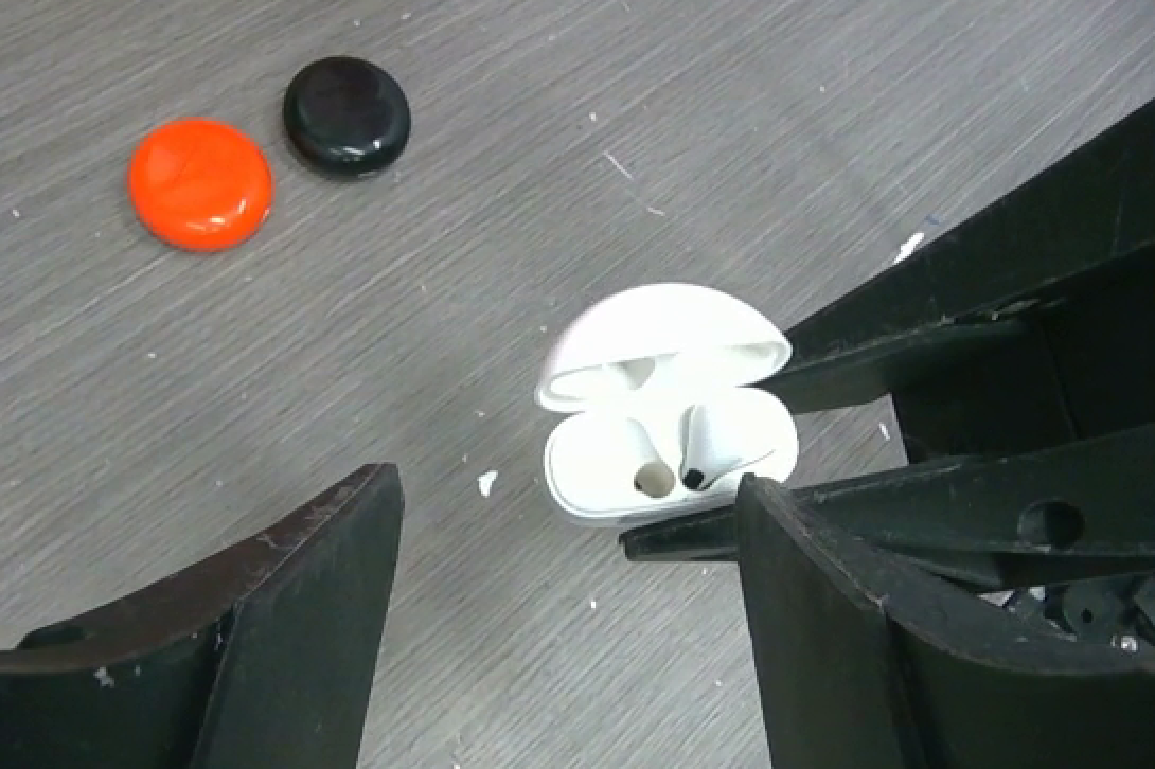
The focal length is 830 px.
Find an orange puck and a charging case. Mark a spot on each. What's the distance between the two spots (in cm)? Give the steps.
Orange puck: pixel (202, 187), depth ≈ 29.8 cm
Charging case: pixel (649, 371), depth ≈ 14.8 cm
Gap across the image ≈ 16.4 cm
Depth gap = 29.8 - 14.8 = 15.0 cm
Total distance = √(gap across the image² + depth gap²) = √(16.4² + 15.0²) = 22.2 cm
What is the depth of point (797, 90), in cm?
40.6
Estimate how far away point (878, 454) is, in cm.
37.4
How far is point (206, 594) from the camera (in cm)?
8.7
